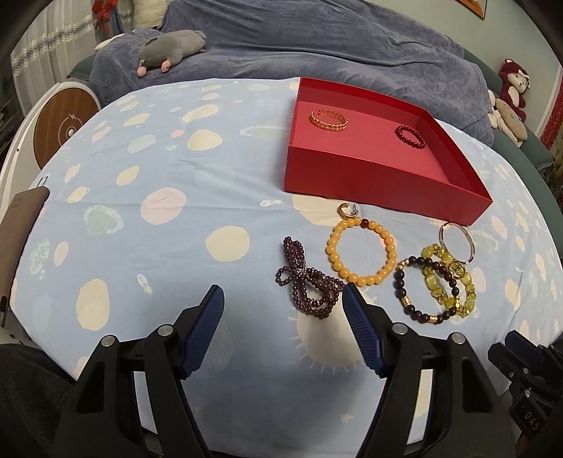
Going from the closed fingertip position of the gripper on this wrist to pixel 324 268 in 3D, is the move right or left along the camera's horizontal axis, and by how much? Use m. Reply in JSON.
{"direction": "right", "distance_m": 0.032}

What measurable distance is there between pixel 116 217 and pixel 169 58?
970mm

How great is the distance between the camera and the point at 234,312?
13.5 cm

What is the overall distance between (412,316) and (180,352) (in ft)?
0.521

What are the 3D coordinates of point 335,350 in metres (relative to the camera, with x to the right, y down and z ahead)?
(0.035, 0.080, 0.124)

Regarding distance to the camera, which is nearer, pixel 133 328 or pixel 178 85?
pixel 133 328

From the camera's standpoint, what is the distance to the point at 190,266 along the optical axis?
0.152m

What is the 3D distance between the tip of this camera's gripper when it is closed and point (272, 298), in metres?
0.020

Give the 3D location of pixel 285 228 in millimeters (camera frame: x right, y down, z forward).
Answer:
(3, 0, 178)

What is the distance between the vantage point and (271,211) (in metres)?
0.186

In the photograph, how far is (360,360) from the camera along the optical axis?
0.120m

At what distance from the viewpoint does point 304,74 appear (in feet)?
2.326

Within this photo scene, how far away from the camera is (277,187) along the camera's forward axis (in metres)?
0.203

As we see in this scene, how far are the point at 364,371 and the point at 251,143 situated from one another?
254mm

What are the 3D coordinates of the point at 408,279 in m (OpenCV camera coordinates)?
(0.106, 0.042, 0.157)

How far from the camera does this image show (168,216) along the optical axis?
17.6 cm

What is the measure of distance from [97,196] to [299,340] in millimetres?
262

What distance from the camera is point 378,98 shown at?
1.000ft

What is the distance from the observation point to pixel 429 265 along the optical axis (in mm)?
156

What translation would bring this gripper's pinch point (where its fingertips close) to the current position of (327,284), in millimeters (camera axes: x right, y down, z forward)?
(31, 3, 13)

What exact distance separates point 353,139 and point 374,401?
0.297 meters

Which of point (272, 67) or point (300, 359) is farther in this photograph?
point (272, 67)

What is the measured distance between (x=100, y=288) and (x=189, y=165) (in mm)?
157

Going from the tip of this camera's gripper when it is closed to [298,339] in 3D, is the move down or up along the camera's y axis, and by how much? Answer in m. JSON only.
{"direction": "down", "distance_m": 0.037}

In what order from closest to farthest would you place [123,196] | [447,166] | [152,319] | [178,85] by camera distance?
[152,319] → [123,196] → [447,166] → [178,85]

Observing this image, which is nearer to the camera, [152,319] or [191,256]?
[152,319]

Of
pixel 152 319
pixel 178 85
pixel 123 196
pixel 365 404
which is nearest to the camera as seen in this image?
pixel 365 404
